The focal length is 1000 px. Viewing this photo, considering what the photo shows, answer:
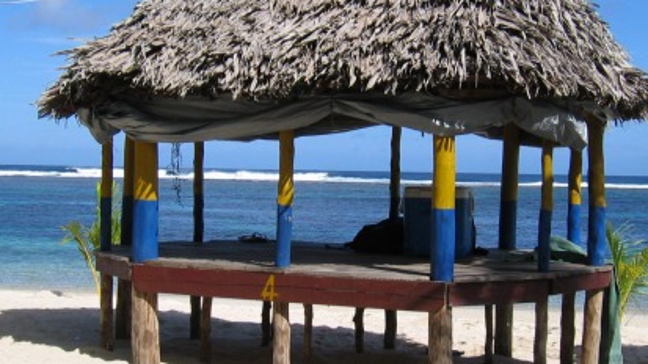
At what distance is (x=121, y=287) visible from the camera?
9.47 m

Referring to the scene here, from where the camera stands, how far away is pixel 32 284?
17.0 meters

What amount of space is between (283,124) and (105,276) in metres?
2.43

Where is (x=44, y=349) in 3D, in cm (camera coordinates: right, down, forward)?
(-242, 145, 877)

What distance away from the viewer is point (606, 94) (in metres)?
7.19

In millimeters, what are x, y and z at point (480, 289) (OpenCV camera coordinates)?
(1137, 779, 7246)

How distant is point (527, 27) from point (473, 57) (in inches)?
22.5

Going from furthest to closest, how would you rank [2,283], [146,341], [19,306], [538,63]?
[2,283], [19,306], [146,341], [538,63]

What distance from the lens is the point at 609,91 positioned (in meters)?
7.24

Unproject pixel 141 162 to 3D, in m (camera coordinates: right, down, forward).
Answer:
(-1.50, -0.16, 8.31)

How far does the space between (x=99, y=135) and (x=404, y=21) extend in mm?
2895

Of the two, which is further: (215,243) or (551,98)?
(215,243)

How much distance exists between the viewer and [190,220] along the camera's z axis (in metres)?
33.1

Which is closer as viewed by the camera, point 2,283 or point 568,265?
point 568,265

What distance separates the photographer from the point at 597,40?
780 centimetres

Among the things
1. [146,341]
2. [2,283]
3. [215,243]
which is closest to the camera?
[146,341]

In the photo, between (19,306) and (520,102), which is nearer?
(520,102)

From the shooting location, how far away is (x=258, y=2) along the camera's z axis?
830 centimetres

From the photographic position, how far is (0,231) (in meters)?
27.8

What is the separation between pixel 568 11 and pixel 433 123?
1588 millimetres

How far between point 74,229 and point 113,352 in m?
2.91

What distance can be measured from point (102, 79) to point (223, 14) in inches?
43.9

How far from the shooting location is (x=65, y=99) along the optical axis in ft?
28.0
